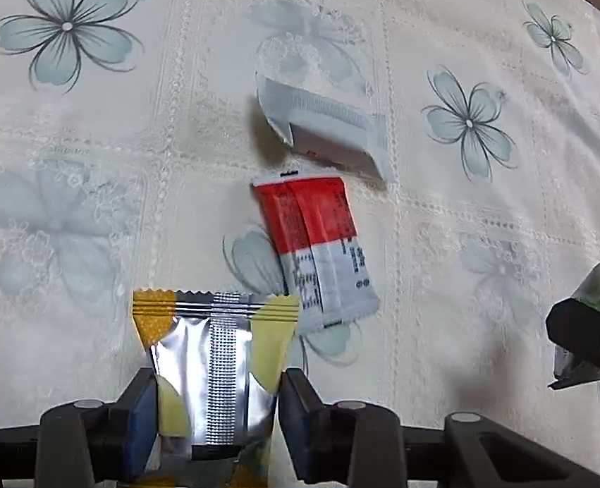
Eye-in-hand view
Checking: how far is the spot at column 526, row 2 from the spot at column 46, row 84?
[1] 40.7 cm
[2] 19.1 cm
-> [1] 40.7 cm
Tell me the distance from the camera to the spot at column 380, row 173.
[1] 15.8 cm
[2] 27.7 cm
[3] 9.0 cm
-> [2] 27.7 cm
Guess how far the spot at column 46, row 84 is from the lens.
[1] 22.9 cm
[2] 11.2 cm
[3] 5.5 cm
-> [1] 22.9 cm
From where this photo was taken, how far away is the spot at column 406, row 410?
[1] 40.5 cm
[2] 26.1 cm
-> [2] 26.1 cm
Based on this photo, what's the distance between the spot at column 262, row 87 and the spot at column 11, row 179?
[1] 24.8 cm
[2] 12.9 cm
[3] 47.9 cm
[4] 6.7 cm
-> [2] 12.9 cm
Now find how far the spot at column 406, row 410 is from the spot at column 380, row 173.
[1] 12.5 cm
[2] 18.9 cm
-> [1] 12.5 cm
